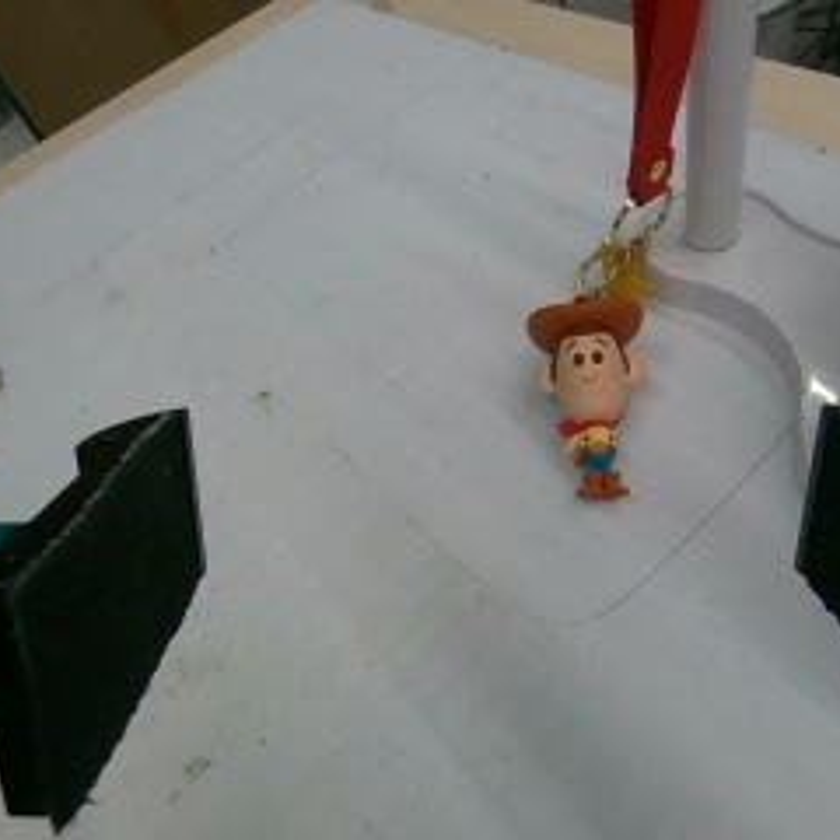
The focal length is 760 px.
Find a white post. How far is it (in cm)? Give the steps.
Pixel: (712, 131)
Edges: (688, 122), (748, 127)
Span in the image = √((748 - 688)² + (127 - 122)²) = 60 px
True span ≈ 1.9 cm
Depth = focal length · true span / span in the image = 760 · 1.9 / 60 = 24.1 cm
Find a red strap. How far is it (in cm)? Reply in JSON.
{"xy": [659, 43], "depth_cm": 21.5}
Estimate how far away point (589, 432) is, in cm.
25.0
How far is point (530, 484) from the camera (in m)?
0.258
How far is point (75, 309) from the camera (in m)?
0.392
